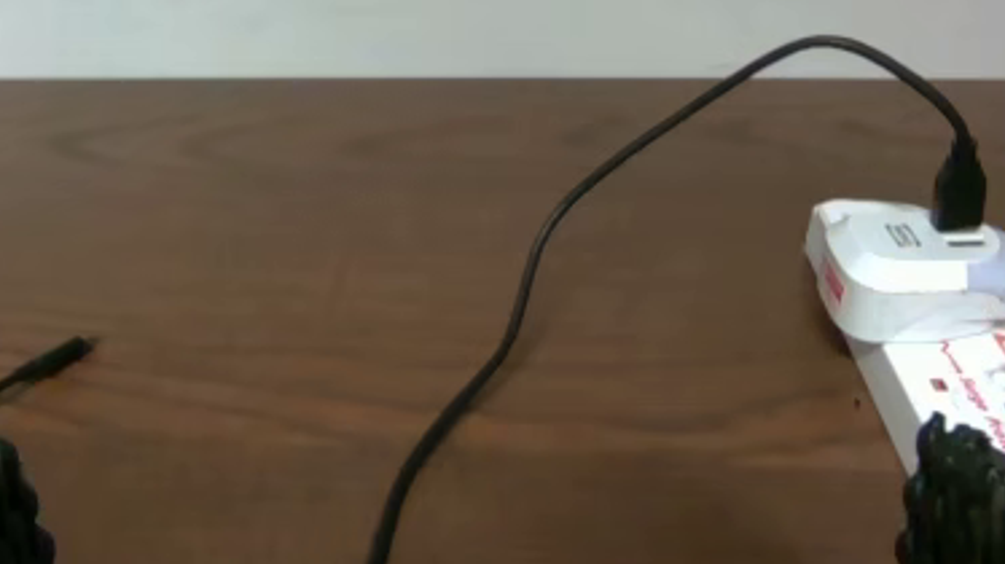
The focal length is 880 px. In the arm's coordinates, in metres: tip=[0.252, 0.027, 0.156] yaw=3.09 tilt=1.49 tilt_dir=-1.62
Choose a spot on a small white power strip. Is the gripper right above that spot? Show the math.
Small white power strip: pixel (923, 288)
Spot straight below the gripper: below the image
Offset right in the image ≈ 0.161 m
Offset up in the image ≈ 0.196 m
Image right, in the arm's axes = (cos(yaw), sin(yaw)) = (cos(3.09), sin(3.09)) = (-0.999, 0.052)
Image up, in the arm's axes = (-sin(yaw), cos(yaw)) = (-0.052, -0.999)
Move = offset right × image right + offset up × image up = 0.161 × (-0.999, 0.052) + 0.196 × (-0.052, -0.999) = (-0.171, -0.187) m
New position = tip + move = (0.252, 0.027) + (-0.171, -0.187) = (0.081, -0.160) m
Distance to move = √((-0.171)² + (-0.187)²) = 0.253 m
Lined up (within 0.02 m)? 0.253 ≥ 0.02, so no
